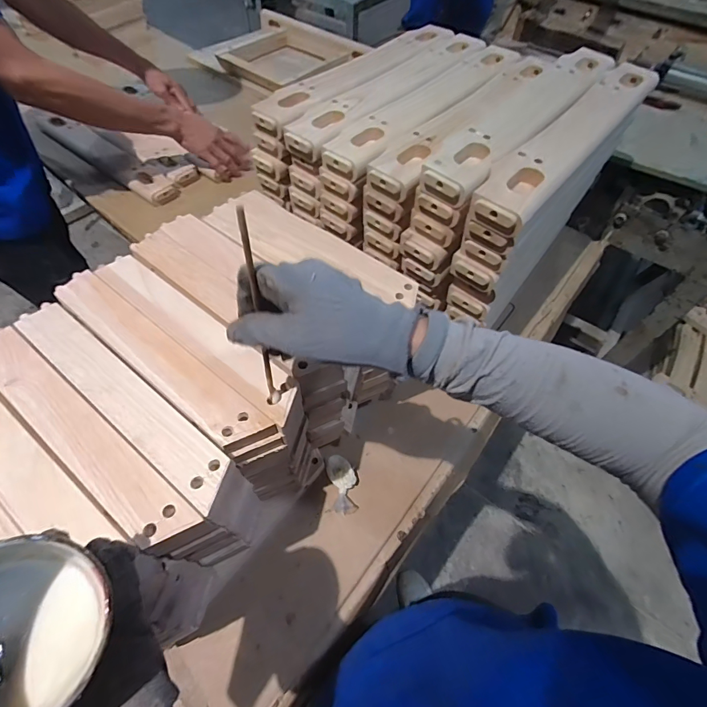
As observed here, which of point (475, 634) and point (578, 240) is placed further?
point (578, 240)

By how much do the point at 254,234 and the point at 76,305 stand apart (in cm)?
20.8

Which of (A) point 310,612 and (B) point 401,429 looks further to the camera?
(B) point 401,429

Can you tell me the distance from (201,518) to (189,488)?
0.027 meters

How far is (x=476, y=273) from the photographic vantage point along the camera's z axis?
19.35 inches

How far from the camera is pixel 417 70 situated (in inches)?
25.86

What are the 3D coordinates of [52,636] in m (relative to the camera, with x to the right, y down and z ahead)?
(-0.153, 0.144, 0.197)

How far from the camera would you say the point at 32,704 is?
180 millimetres

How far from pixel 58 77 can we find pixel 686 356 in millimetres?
1868

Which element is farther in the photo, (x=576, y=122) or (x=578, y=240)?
(x=578, y=240)

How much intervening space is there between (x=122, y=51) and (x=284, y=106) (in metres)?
0.649

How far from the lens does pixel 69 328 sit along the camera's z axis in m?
0.391

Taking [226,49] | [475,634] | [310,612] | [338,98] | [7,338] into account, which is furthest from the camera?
[226,49]

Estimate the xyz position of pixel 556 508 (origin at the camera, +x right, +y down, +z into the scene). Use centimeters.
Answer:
(67.8, 51.7, 129.0)

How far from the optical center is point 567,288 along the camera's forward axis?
769mm

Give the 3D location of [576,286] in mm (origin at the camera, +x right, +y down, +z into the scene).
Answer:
(457, -137, 790)

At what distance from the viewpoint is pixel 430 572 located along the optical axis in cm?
117.3

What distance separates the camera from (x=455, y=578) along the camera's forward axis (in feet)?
3.867

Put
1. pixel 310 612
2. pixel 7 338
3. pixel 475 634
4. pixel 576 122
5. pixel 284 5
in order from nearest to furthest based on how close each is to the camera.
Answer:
pixel 475 634
pixel 7 338
pixel 310 612
pixel 576 122
pixel 284 5

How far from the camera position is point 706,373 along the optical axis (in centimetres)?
127.8

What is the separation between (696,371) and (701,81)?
3.040 feet

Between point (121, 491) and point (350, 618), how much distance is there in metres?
0.322

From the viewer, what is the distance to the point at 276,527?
1.647 ft
